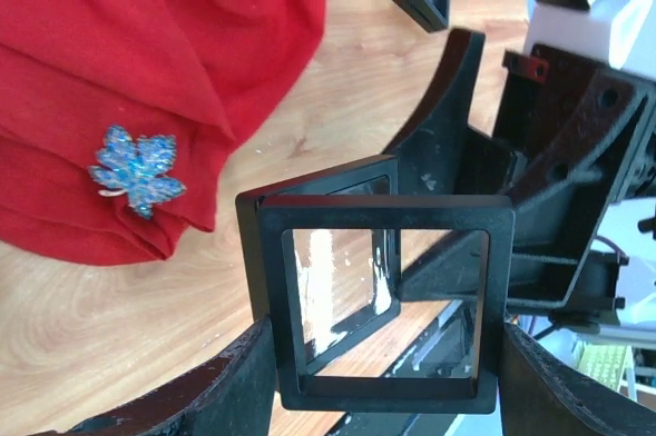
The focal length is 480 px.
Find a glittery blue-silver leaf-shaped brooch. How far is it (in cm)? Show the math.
Position in the image: (137, 169)
Endpoints: (128, 198), (159, 136)
Span in the image = √((159 − 128)² + (198 − 136)²) = 69 px
True span ≈ 3.3 cm
Depth = focal length × true span ÷ span in the image = 480 × 3.3 ÷ 69 = 23.0 cm
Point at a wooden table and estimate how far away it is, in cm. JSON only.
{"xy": [16, 334], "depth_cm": 20.6}
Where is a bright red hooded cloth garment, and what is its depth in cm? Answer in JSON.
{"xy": [81, 67], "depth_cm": 19.1}
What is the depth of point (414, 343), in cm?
14.7
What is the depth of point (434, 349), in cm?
14.7
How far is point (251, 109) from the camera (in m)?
0.282
